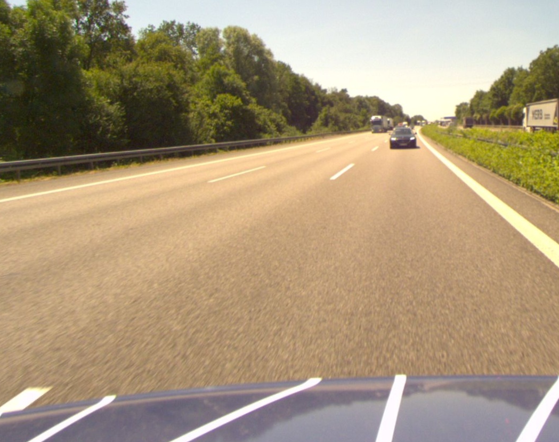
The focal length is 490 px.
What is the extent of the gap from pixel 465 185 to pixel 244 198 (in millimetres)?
5664

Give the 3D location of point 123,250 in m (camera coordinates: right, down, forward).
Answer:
(-2.07, 0.35, 7.90)

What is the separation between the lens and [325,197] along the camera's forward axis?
11.9 metres

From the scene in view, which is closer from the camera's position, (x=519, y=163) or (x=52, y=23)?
(x=519, y=163)

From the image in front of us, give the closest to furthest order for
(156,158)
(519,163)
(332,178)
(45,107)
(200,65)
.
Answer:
(519,163), (332,178), (45,107), (156,158), (200,65)

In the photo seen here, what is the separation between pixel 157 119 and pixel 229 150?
709 centimetres

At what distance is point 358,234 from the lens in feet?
25.0

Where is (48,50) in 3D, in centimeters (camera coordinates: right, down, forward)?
(-1038, -812, 2505)

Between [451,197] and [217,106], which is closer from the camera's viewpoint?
[451,197]

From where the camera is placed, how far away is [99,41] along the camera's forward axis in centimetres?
5684

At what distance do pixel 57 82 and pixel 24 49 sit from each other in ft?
6.21

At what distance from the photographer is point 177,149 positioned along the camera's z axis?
98.3 feet

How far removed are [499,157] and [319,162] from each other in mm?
9533

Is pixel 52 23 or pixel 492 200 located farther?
pixel 52 23

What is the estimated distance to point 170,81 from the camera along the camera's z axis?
35205 millimetres

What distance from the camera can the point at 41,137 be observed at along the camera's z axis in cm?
2493

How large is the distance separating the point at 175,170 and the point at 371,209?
1404 cm

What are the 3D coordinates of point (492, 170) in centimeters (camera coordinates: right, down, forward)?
(683, -148, 1451)

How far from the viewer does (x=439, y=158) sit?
879 inches

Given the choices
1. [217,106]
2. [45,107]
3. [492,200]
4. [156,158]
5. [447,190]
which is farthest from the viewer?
[217,106]

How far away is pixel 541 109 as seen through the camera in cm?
5021

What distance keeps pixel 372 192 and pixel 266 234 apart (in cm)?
475

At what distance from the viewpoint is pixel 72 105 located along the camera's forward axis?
26385mm
